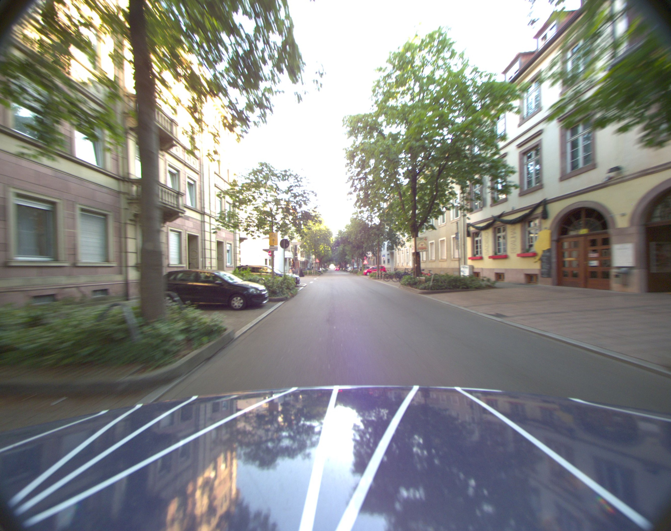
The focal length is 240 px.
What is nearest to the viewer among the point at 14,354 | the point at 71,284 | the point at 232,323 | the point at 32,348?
the point at 14,354

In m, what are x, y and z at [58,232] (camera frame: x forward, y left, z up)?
(7.53, 8.88, 1.12)

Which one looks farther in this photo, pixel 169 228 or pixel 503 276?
pixel 503 276

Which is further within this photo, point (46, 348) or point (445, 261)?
point (445, 261)

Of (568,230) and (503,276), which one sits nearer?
(568,230)

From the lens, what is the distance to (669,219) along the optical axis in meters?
8.74

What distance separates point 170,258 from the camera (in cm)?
1298

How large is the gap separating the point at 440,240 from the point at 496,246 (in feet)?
26.6

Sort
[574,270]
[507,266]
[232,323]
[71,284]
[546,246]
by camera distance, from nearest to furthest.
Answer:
[232,323] → [71,284] → [574,270] → [546,246] → [507,266]

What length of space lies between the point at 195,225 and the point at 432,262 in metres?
22.6

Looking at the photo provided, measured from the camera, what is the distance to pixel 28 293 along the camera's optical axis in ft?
21.9

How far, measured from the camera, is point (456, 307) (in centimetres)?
878

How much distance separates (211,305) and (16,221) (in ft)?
19.3

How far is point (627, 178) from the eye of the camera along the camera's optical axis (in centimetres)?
875

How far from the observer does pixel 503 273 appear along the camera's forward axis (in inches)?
599

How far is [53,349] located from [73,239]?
680 cm

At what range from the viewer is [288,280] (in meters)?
13.5

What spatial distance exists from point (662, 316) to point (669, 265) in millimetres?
4878

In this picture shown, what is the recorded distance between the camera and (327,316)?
308 inches

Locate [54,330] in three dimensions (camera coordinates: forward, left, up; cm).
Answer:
(429, 513, -114)

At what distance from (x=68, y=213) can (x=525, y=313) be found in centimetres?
1512

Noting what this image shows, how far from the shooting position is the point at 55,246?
7464mm

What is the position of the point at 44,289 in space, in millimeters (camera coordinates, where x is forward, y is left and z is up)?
(7093, 8788, -631)
